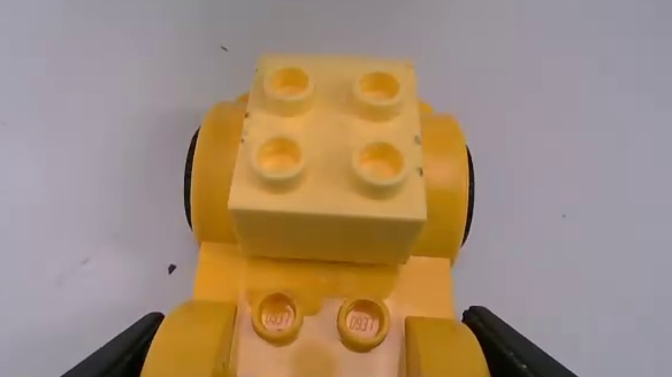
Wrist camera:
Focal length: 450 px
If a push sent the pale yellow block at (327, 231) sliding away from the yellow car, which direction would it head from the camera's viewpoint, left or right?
Left.
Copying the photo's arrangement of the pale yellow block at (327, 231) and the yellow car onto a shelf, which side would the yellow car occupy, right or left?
Right.
